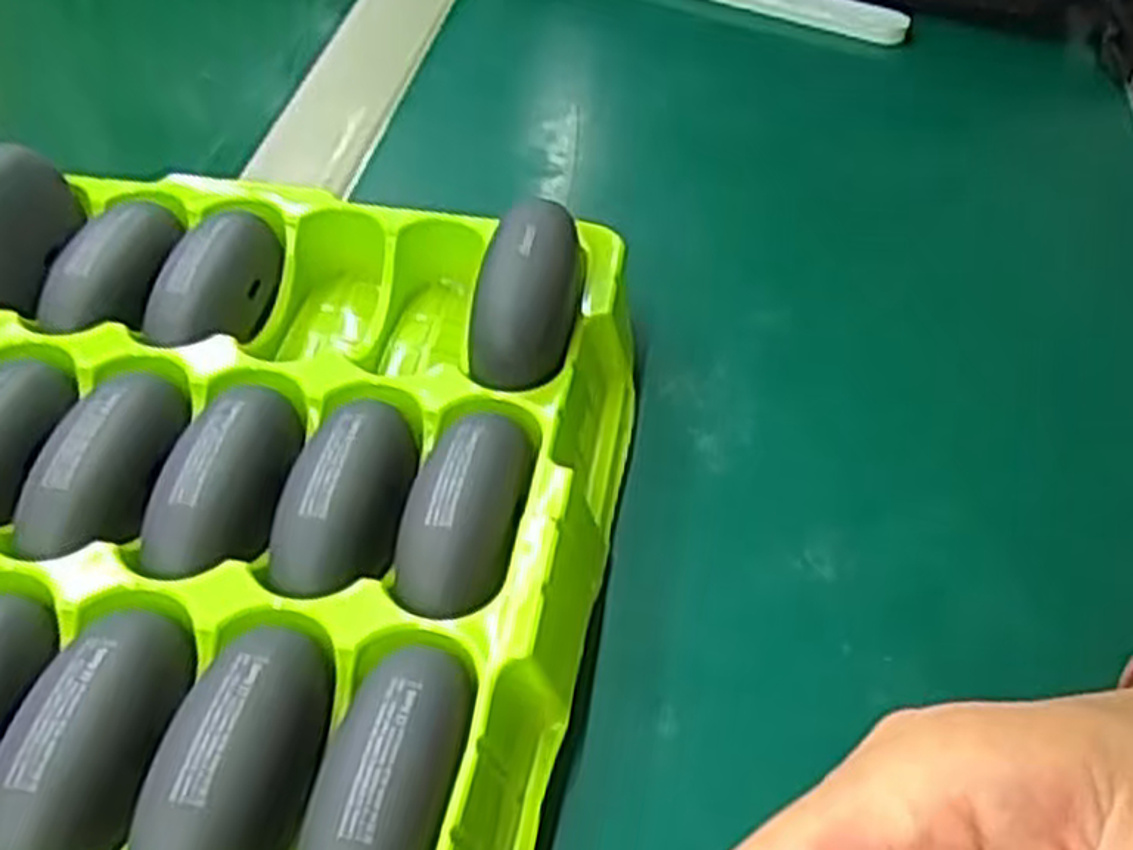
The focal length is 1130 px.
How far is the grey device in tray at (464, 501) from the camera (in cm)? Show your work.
Edge pixels: (490, 410), (434, 618)
True size: about 5.2 cm
Size in pixels = sqrt((490 - 434)^2 + (618 - 410)^2) = 215 px
Distance from the camera = focal length * true size / size in pixels = 1130 * 5.2 / 215 = 27.3 cm
